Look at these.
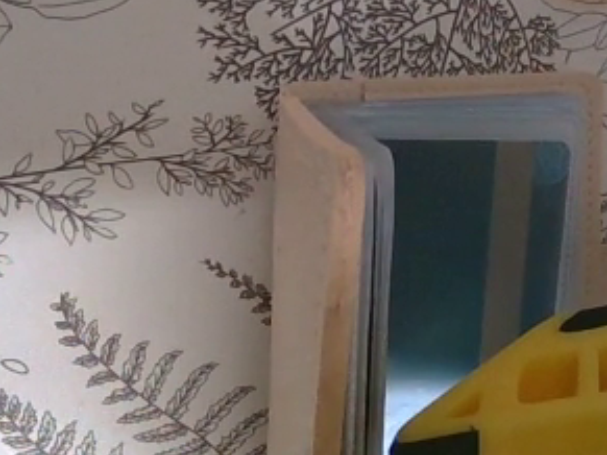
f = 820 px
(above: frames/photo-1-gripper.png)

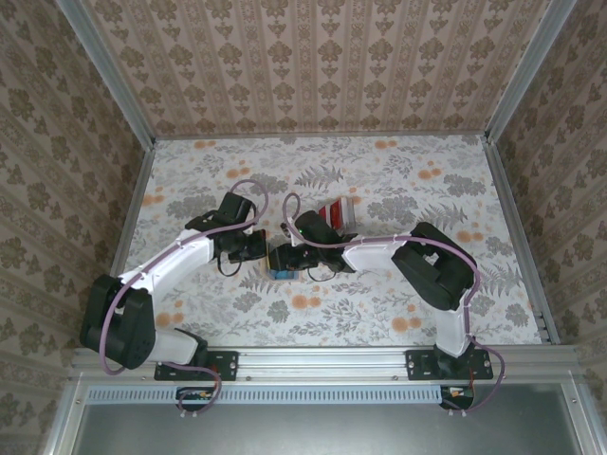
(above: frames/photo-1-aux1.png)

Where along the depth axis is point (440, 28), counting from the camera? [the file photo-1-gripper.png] roughly 170 millimeters
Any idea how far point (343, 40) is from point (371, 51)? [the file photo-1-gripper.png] roughly 7 millimeters
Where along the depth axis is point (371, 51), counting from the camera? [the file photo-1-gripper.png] roughly 166 millimeters
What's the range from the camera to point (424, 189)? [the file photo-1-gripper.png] roughly 167 millimeters
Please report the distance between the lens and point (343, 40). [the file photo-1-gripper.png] roughly 163 millimeters
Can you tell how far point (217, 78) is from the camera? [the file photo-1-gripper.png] roughly 156 millimeters
